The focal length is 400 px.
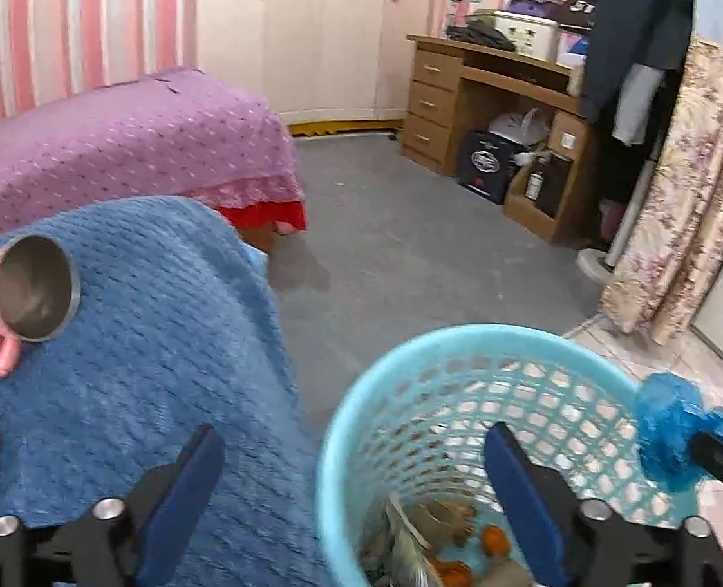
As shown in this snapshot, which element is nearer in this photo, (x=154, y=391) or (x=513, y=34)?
(x=154, y=391)

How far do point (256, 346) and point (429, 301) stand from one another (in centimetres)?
86.4

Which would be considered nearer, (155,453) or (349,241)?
(155,453)

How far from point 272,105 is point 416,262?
1576 mm

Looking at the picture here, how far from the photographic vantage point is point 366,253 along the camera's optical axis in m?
1.315

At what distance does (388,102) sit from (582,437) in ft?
8.931

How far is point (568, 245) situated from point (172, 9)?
277.4cm

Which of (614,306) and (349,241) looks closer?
(614,306)

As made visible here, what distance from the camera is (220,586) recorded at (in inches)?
4.99

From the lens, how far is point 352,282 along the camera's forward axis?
117.8cm

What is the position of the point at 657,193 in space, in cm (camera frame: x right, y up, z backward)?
(79.6, 28.8, -83.2)

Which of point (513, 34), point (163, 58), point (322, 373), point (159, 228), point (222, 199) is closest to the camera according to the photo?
point (159, 228)

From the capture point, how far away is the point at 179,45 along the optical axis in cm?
213.9

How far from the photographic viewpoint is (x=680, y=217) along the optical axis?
2.599 ft

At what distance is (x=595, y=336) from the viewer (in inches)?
42.56

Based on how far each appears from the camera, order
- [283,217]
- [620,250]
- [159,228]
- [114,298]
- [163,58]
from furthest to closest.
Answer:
[163,58], [620,250], [283,217], [159,228], [114,298]

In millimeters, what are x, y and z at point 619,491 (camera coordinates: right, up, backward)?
(207, -151, -238)

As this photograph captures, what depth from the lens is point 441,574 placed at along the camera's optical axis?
0.306 m

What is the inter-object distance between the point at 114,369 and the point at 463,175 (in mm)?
1950

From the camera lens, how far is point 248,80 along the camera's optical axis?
6.696 ft

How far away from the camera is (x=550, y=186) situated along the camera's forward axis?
149.1 centimetres

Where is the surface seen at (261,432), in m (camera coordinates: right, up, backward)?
(-0.055, -0.076, -0.207)

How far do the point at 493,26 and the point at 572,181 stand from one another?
1063 mm
